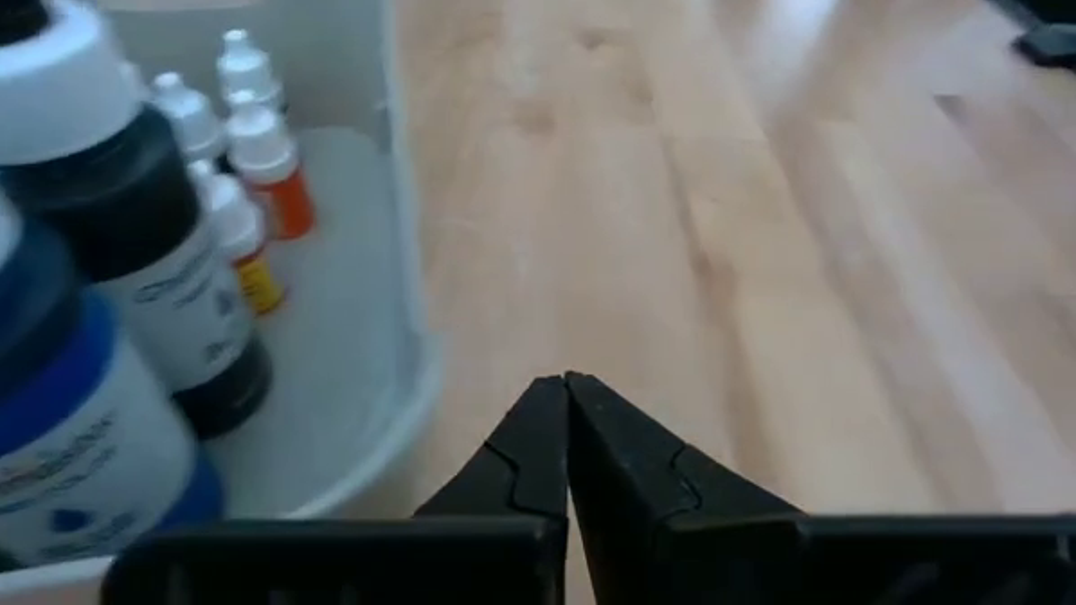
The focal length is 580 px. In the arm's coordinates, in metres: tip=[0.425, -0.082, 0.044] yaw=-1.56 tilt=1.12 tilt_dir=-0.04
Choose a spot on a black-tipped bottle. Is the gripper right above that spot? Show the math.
Black-tipped bottle: pixel (29, 90)
Where the gripper would land: (528, 500)
Error right in the picture ≈ -0.086 m
Error up in the picture ≈ 0.019 m
Picture right, in the arm's axes = (cos(yaw), sin(yaw)) = (cos(-1.56), sin(-1.56)) = (0.011, -1.000)
Picture up, in the arm's axes = (-sin(yaw), cos(yaw)) = (1.000, 0.011)
Move = error right × picture right + error up × picture up = -0.086 × (0.011, -1.000) + 0.019 × (1.000, 0.011) = (0.018, 0.086) m
Goal = tip + move = (0.425, -0.082) + (0.018, 0.086) = (0.443, 0.004) m
Distance to move = √(0.018² + 0.086²) = 0.088 m
Lined up (within 0.02 m)? 0.088 ≥ 0.02, so no
